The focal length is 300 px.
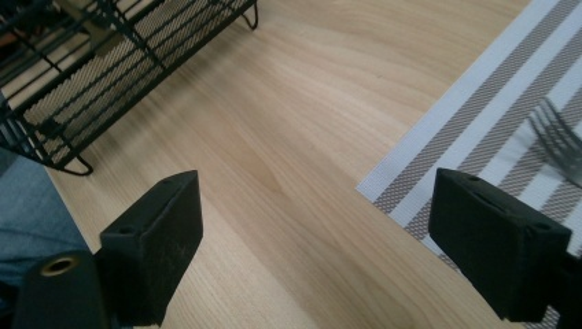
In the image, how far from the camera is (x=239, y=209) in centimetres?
19.7

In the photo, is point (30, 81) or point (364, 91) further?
point (30, 81)

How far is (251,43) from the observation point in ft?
0.848

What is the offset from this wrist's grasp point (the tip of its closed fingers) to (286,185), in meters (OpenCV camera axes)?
(-0.012, 0.008, 0.085)

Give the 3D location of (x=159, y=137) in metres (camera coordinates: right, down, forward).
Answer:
(-0.103, -0.021, 0.235)

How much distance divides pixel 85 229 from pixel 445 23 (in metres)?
0.308

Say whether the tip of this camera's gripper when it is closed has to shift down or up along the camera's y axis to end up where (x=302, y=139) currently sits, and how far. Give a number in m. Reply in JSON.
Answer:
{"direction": "up", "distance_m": 0.024}

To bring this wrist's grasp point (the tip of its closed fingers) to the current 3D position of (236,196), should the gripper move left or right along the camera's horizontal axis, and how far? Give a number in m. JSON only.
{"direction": "left", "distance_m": 0.045}

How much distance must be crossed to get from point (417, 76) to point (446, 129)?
0.153 ft

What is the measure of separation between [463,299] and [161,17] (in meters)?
0.350

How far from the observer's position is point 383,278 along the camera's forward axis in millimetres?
163

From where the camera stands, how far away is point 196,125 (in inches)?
9.15

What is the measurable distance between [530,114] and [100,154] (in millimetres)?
309

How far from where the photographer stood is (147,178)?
0.724 feet

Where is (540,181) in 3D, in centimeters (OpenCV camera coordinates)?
(14.1, 1.0, 16.8)

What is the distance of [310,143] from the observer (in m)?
0.207

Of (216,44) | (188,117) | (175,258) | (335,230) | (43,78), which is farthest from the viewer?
(43,78)

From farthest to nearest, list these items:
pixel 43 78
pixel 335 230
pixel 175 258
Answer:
pixel 43 78 → pixel 335 230 → pixel 175 258

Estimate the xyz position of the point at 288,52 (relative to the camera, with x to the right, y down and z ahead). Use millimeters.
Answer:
(-1, -92, 245)

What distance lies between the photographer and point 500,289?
0.068 meters

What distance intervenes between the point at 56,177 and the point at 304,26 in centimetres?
23.8

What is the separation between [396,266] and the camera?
164 mm

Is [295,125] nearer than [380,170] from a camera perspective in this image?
No

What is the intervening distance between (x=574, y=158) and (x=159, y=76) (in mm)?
270

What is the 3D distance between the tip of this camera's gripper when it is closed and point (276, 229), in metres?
0.083

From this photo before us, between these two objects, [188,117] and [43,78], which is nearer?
[188,117]

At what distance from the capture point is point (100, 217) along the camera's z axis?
21.5 cm
